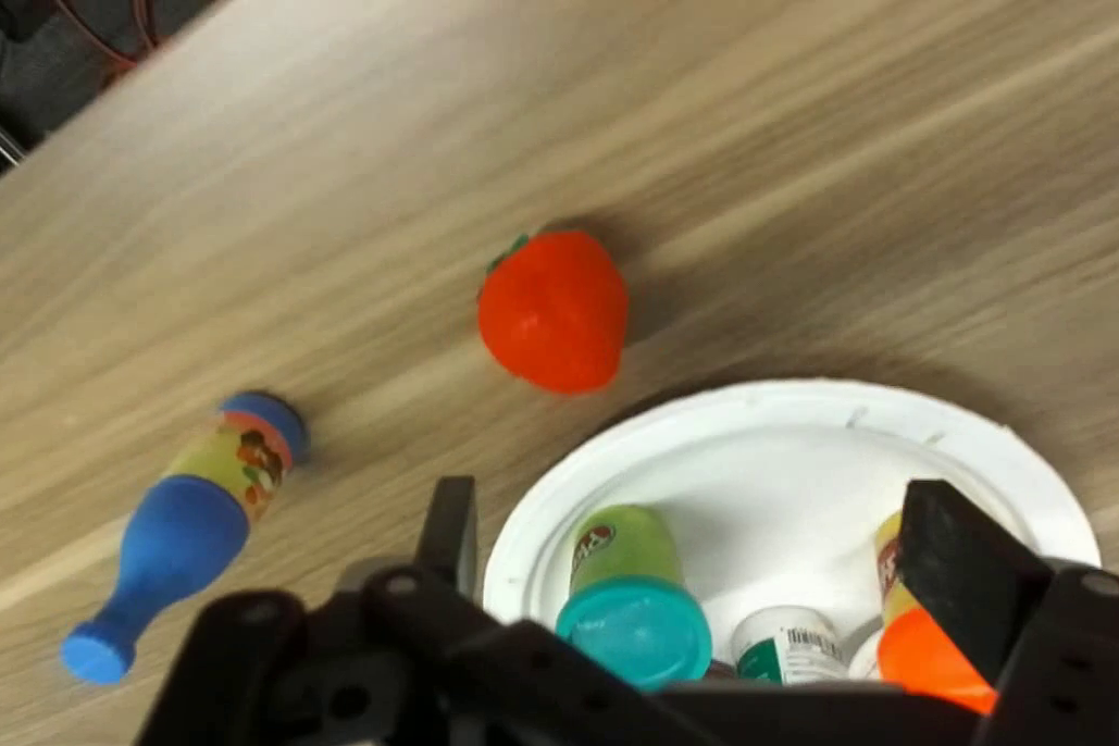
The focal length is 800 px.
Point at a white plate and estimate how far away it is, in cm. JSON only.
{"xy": [771, 463], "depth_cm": 28.0}
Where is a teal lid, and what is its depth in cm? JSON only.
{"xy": [631, 621], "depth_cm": 25.2}
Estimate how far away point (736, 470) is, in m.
0.28
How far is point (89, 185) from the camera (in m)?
0.25
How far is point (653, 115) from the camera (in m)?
0.23
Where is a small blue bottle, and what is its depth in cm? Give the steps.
Location: (201, 507)
Edges: (71, 671), (287, 406)
Size in the image = √((287 − 71)² + (671 − 406)²) = 342 px
Physical size ≈ 10.9 cm
Depth = focal length × physical size ÷ size in the image = 800 × 10.9 ÷ 342 = 25.5 cm
